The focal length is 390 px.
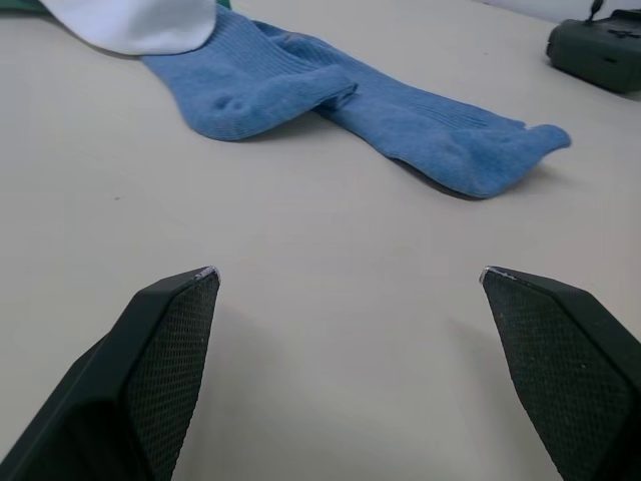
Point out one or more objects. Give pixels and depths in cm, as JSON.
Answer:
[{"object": "blue socks", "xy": [330, 105], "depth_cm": 21.4}]

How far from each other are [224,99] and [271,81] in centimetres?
2.6

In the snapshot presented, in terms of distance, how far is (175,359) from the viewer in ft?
0.234

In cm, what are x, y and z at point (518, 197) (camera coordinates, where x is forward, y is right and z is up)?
(19.1, 9.7, 2.0)

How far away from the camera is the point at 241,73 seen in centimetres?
22.3

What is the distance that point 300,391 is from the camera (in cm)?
10.4

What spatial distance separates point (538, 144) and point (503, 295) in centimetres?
12.7

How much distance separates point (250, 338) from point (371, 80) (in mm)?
199

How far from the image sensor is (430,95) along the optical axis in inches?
9.73

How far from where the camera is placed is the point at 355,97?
223 mm

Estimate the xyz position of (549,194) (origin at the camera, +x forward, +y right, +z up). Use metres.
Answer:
(0.197, 0.116, 0.022)

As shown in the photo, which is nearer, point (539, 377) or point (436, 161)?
point (539, 377)

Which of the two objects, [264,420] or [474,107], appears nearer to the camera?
[264,420]

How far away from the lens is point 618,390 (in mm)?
58

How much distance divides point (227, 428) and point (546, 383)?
0.069 m

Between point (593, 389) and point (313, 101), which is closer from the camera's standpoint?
point (593, 389)

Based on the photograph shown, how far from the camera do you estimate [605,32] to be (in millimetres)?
322

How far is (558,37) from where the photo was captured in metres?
0.334
